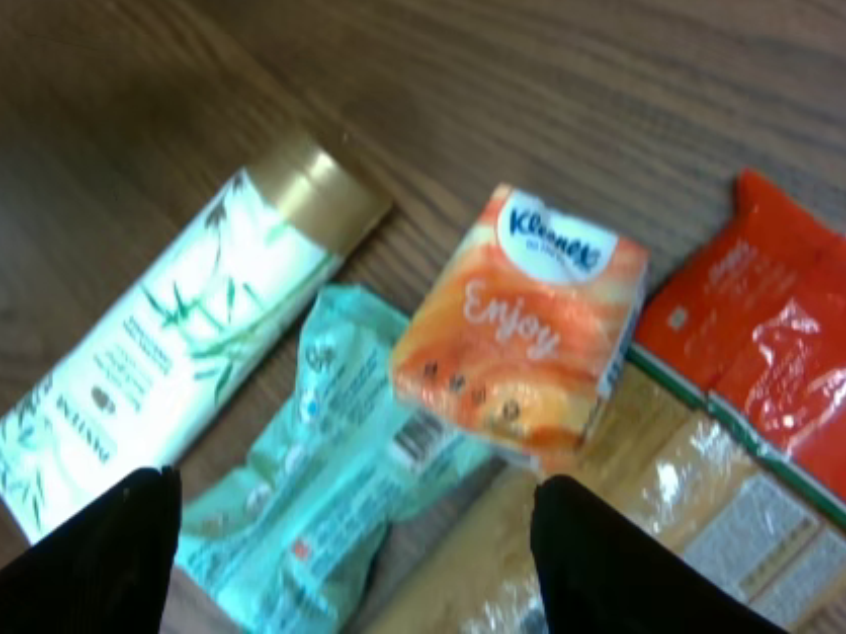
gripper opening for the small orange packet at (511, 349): 6 cm.
